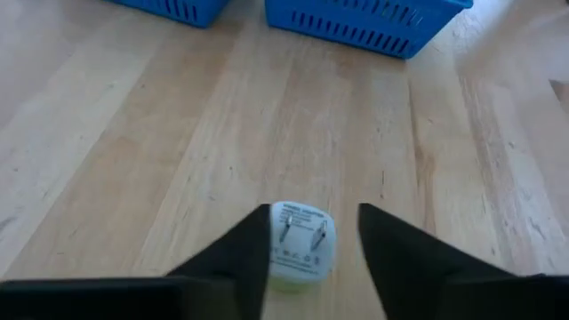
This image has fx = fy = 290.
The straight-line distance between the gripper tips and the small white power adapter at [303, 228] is 0.3in.
